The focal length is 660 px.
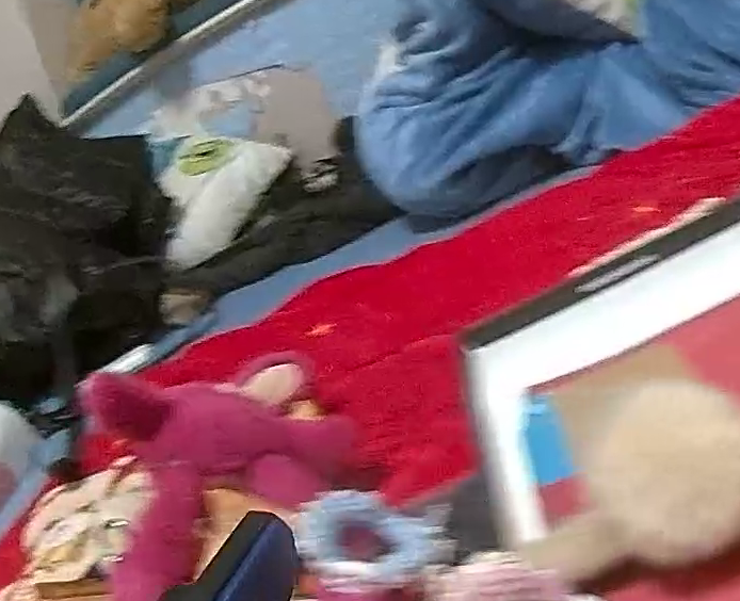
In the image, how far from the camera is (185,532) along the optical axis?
0.281 m

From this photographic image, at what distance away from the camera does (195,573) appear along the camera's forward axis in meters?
0.269

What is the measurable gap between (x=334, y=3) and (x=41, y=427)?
93.2 cm

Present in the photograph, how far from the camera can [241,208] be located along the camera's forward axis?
1271mm

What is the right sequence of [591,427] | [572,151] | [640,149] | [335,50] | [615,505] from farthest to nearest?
[335,50] → [572,151] → [640,149] → [591,427] → [615,505]

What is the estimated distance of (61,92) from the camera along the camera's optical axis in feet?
4.800

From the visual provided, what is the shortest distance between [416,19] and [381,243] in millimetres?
310

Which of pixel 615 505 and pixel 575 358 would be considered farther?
pixel 575 358

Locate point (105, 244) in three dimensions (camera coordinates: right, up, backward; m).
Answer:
(-0.481, 0.102, -1.109)

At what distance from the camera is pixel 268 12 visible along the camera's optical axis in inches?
49.53

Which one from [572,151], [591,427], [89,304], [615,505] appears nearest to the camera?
[615,505]

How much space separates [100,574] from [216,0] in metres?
1.186

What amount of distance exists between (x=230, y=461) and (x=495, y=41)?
65.8 cm

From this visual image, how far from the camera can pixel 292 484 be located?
1.020 ft

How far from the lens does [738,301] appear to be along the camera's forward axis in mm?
317

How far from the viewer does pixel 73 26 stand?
1.517 m

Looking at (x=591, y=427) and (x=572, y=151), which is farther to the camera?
(x=572, y=151)

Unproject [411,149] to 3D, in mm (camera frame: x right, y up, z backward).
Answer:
(47, 187, -803)

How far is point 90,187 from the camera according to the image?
47.80 inches

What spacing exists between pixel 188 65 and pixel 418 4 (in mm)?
742

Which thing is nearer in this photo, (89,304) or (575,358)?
(575,358)

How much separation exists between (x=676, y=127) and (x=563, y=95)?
6.12 inches

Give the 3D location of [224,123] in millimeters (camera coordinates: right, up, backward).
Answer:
(-333, 385, -1392)
